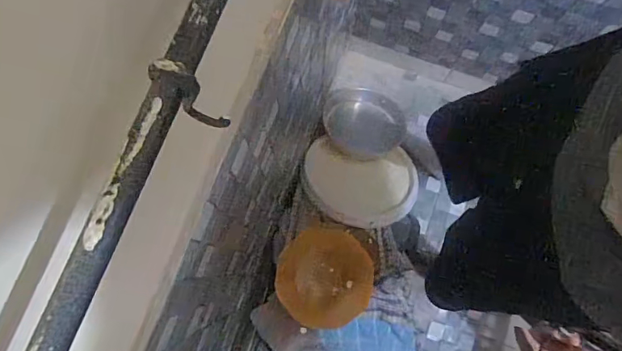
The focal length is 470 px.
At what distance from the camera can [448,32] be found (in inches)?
45.38

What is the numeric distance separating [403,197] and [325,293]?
325mm

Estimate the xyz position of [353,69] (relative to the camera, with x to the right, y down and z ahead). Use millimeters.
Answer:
(124, -311, 1368)

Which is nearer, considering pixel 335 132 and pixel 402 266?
pixel 402 266

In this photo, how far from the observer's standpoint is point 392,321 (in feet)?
3.831

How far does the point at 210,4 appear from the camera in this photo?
0.227 metres

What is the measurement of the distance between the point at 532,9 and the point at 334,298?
77.0 cm

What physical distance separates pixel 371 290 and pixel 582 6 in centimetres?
75.2

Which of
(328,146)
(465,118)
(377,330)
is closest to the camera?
(465,118)

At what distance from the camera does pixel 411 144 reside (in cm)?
135.2

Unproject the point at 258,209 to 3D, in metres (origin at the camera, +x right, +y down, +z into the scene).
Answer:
(-0.128, 0.084, 1.146)

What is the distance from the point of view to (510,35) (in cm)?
106.5

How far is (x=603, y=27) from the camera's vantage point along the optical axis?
925mm

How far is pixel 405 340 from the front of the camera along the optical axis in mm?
1178

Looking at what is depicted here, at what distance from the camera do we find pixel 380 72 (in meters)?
1.408

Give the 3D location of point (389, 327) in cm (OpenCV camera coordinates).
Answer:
(19.6, 37.7, 116.4)

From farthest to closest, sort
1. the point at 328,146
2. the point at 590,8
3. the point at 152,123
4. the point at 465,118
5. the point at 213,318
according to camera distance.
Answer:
the point at 328,146 → the point at 213,318 → the point at 590,8 → the point at 465,118 → the point at 152,123

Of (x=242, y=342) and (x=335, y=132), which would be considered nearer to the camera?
(x=242, y=342)

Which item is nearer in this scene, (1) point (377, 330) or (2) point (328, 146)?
(1) point (377, 330)

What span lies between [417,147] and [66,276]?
1230 millimetres

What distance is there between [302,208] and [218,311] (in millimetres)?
316

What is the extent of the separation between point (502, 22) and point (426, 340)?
31.82 inches

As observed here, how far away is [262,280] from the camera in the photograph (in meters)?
1.102
